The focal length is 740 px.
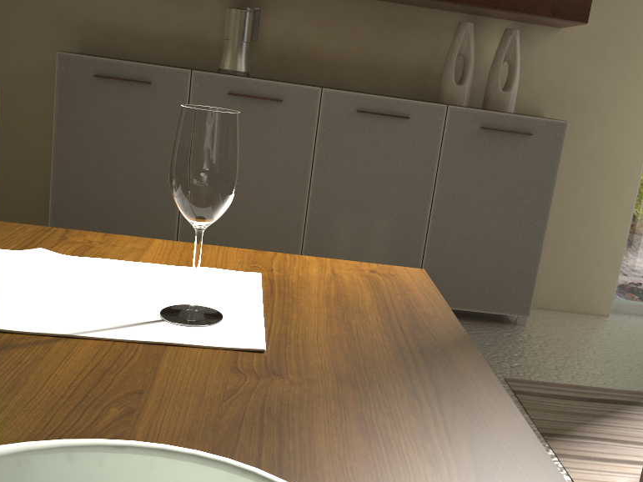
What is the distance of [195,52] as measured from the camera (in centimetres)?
360

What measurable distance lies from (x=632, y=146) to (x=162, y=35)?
96.0 inches

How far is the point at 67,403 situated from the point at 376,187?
2894 millimetres

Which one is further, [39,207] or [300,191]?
[39,207]

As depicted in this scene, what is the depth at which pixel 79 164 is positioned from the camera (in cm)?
336

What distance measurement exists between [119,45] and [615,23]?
8.00ft

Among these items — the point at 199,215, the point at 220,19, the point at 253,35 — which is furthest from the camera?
the point at 220,19

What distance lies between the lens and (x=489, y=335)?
3.43m

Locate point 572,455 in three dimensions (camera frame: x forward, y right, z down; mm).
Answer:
(2333, 804, 688)

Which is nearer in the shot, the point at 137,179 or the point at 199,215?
the point at 199,215

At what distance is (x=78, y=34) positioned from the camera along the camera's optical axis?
140 inches

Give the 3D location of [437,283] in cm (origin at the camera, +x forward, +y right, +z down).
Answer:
(356, 56, 21)

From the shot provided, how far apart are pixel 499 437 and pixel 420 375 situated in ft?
0.43

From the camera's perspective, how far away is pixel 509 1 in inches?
129

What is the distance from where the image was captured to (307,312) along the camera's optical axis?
2.99 feet

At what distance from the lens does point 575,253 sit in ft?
12.8

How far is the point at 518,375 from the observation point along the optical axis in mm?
2969

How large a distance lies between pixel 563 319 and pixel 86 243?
321 cm

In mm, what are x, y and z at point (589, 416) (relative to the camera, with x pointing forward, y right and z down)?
(2649, 973, 638)

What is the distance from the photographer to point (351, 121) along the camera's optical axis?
3.37m

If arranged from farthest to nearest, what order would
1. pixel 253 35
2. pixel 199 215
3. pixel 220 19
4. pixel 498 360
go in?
1. pixel 220 19
2. pixel 253 35
3. pixel 498 360
4. pixel 199 215

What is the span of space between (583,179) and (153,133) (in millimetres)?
2180

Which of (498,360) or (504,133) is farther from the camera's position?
(504,133)
